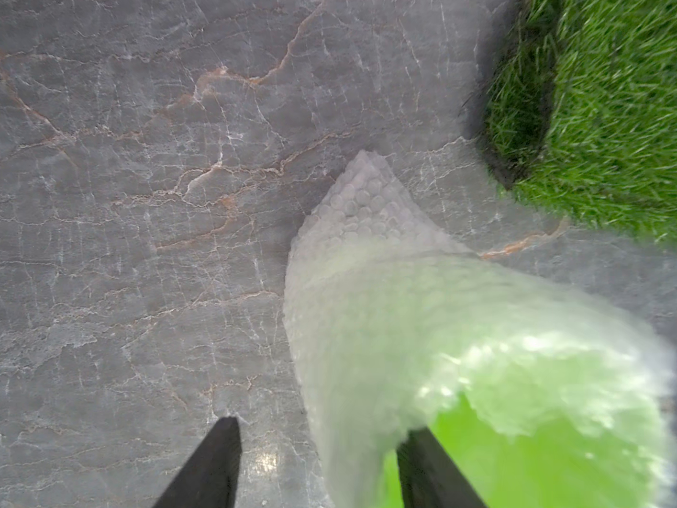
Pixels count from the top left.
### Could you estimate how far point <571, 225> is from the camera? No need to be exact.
265 mm

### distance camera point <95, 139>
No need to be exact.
237 mm

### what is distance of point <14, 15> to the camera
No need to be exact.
228 mm

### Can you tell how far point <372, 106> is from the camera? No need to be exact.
249 mm

